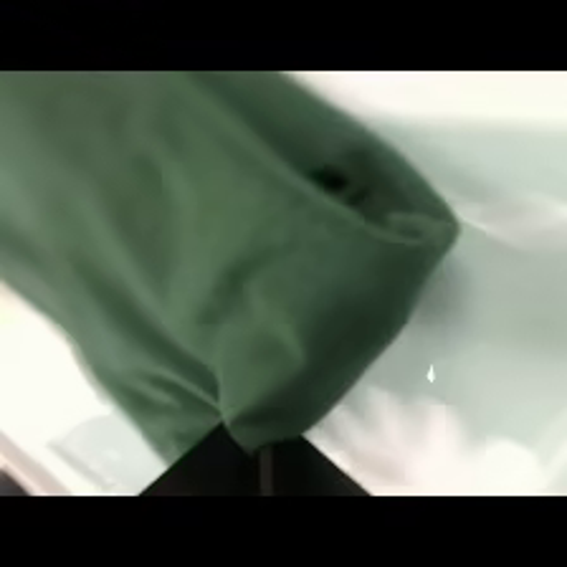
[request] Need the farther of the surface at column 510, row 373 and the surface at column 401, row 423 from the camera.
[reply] The surface at column 401, row 423
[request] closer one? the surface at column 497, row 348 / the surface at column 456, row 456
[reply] The surface at column 497, row 348
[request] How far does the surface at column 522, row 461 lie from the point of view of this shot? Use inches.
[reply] ~6.1 inches
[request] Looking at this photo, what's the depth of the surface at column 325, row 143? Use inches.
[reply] ~5.9 inches
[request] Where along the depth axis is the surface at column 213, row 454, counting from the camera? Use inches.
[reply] ~6.0 inches
